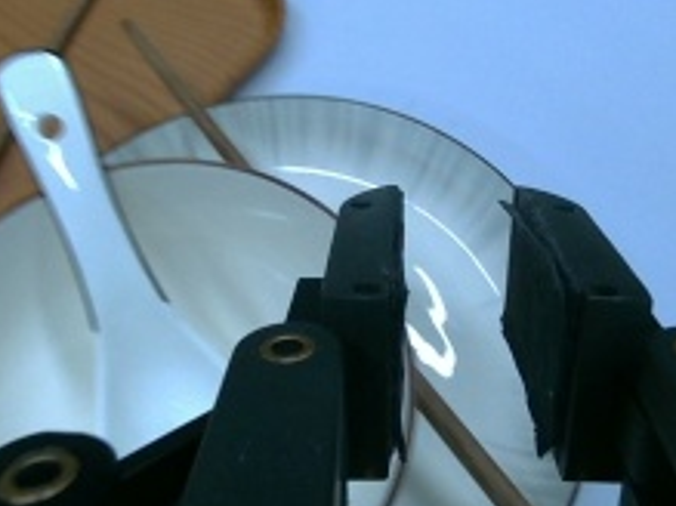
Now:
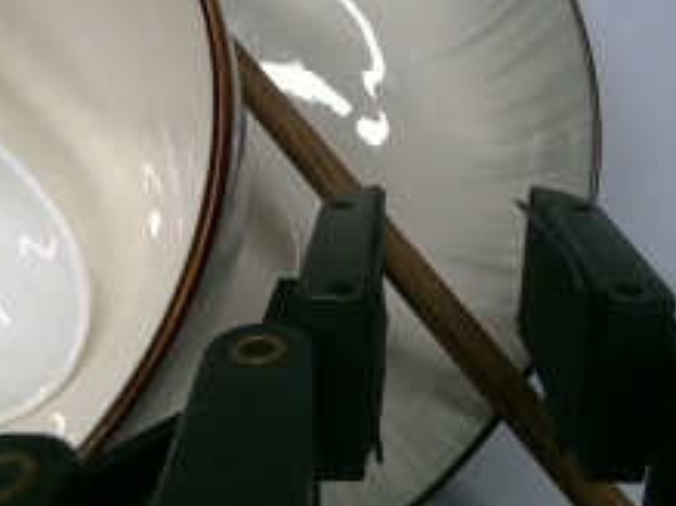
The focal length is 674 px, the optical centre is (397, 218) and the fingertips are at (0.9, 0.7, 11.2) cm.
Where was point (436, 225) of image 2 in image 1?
[488, 423]
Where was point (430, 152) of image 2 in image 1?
[482, 373]
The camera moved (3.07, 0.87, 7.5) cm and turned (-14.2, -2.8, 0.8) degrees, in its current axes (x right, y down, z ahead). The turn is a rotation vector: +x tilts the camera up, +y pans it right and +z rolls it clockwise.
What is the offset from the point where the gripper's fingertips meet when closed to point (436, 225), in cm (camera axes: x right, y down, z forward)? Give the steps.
In image 1: (488, 423)
Lens distortion: small
Corrected for the turn = (488, 423) rotated by (14.2, 2.8, -0.8) degrees = (519, 249)
Shift in x = 519 - 436 = 83 px
Pixels from centre = 519 - 397 = 122 px
Depth = (focal length · move right - pixels from centre · move ahead) / shift = (674 · 3.07 - 122 · 7.5) / 83 = (2069.18 - 915) / 83 = 1154.18 / 83 = 13.9 cm
Right of the camera = (x - centre x) · depth / focal length = (436 - 397) · 13.9 / 674 = 0.8 cm
Down from the camera = (y - centre y) · depth / focal length = (225 - 218) · 13.9 / 674 = 0.1 cm
From the fingertips = (right, down, depth) - fingertips = (0.8, 0.1, 13.9) - (0.9, 0.7, 11.2) = (-0.1, -0.6, 2.7) cm
Is that point where the fingertips would close? no
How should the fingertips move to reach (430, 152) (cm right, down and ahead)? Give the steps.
In image 1: (482, 373)
Lens distortion: small
Corrected for the turn = (482, 373) rotated by (14.2, 2.8, -0.8) degrees = (514, 202)
Shift in x = 514 - 430 = 84 px
Pixels from centre = 514 - 397 = 117 px
Depth = (focal length · move right - pixels from centre · move ahead) / shift = (674 · 3.07 - 117 · 7.5) / 84 = (2069.18 - 877.5) / 84 = 1191.68 / 84 = 14.2 cm
Right of the camera = (x - centre x) · depth / focal length = (430 - 397) · 14.2 / 674 = 0.7 cm
Down from the camera = (y - centre y) · depth / focal length = (152 - 218) · 14.2 / 674 = -1.4 cm
From the fingertips = (right, down, depth) - fingertips = (0.7, -1.4, 14.2) - (0.9, 0.7, 11.2) = (-0.2, -2.1, 3.0) cm
Is that point where the fingertips would close? no
